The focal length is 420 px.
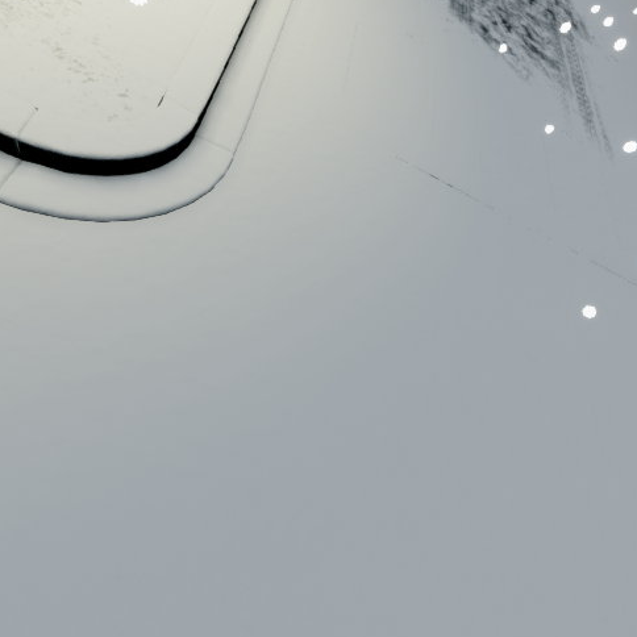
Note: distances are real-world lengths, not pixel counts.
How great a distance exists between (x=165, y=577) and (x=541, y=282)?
17.6 feet

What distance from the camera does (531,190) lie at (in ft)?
21.6

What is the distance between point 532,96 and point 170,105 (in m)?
7.08

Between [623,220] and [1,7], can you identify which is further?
[623,220]

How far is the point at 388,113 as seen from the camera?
5812mm

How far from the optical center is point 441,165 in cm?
582

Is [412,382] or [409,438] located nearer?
[409,438]

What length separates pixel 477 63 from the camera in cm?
771

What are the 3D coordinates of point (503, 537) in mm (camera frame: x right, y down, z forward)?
(1596, 1914, 3674)

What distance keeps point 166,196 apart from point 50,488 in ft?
7.87

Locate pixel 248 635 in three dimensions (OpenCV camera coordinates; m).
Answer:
(-0.44, 1.98, 2.50)

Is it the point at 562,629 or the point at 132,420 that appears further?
the point at 562,629

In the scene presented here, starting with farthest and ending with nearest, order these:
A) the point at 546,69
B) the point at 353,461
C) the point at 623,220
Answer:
the point at 546,69 → the point at 623,220 → the point at 353,461

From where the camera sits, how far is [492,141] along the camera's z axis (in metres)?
6.73

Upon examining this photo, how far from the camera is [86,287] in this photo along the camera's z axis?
300cm

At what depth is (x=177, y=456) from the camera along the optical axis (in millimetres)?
2769

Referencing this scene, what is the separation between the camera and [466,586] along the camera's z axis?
3.32 meters

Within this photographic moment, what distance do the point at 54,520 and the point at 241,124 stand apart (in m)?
3.83

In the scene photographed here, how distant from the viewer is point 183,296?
3.32m

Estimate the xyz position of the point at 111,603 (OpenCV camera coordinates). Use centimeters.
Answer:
(-120, 164, 227)

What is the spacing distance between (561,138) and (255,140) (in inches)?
241

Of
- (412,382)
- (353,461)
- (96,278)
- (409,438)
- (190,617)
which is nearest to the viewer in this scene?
(190,617)

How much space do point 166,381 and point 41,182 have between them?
70.7 inches
